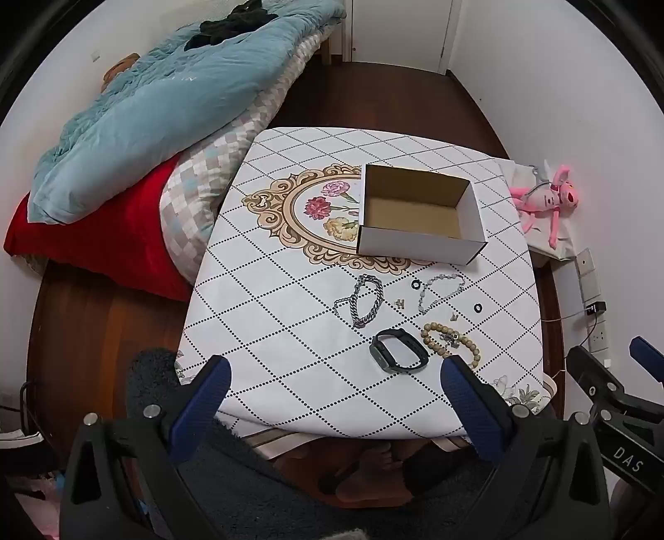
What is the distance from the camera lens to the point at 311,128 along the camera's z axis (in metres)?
0.481

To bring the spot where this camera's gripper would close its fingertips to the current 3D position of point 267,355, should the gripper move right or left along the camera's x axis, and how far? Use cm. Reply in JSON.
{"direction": "left", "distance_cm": 8.5}

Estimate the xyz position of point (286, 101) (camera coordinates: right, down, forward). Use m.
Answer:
(-0.298, -1.108, 1.254)

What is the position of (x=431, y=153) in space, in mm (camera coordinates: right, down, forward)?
(200, -265, 450)

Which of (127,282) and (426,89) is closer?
(127,282)

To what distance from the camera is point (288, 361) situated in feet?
0.994

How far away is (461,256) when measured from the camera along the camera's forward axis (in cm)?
32.8

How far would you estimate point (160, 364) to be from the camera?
0.288m

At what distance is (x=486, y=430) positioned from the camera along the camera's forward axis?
0.213 feet

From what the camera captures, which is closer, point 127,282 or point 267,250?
point 267,250

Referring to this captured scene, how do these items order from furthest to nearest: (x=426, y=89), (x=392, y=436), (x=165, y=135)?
(x=426, y=89)
(x=165, y=135)
(x=392, y=436)

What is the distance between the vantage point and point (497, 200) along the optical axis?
0.406 metres

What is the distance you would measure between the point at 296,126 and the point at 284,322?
1194 mm

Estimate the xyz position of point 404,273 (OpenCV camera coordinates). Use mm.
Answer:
(97, -13, 348)

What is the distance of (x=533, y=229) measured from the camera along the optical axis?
2.213ft

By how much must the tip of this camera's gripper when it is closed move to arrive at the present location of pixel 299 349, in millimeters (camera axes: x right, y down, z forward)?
(-44, 50, 178)

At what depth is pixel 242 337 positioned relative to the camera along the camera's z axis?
0.314 metres

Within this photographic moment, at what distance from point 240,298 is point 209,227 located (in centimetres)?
18.0

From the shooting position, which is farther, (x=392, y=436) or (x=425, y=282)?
(x=425, y=282)

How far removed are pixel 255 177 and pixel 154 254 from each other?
0.266m

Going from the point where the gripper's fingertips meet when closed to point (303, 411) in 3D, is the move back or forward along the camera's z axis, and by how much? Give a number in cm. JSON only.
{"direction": "forward", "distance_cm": 14.9}

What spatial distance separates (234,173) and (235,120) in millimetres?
157

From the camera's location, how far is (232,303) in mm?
332

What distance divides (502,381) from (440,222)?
264mm

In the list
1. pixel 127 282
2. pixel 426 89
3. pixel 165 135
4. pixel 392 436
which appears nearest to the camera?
pixel 392 436

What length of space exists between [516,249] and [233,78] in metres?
0.681

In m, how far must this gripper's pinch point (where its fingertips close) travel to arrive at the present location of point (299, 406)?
0.195
